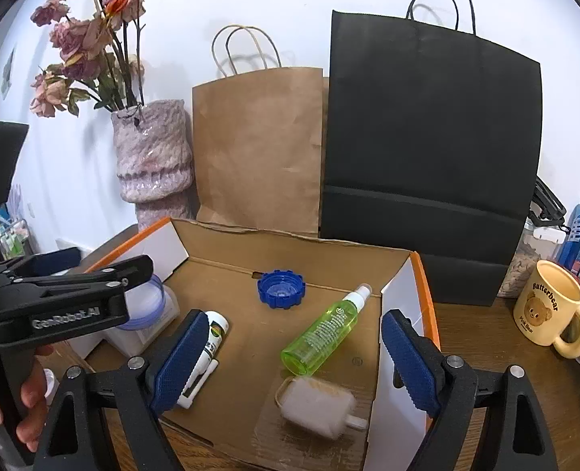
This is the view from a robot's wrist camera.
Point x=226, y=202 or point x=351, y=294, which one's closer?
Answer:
point x=351, y=294
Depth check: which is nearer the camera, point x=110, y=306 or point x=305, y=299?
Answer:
point x=110, y=306
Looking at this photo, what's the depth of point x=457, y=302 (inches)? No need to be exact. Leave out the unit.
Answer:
10
